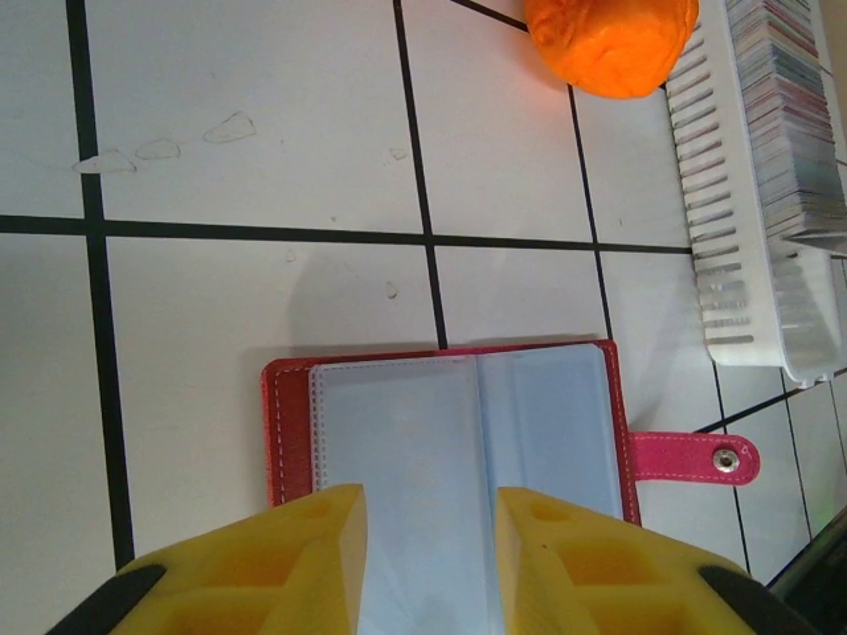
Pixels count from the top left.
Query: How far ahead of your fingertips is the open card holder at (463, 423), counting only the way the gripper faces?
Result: Approximately 0.072 m.
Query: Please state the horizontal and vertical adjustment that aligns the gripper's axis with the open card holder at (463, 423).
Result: It's 0.012 m to the right and 0.036 m down in the gripper's frame.
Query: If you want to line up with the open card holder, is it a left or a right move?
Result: Should be right.
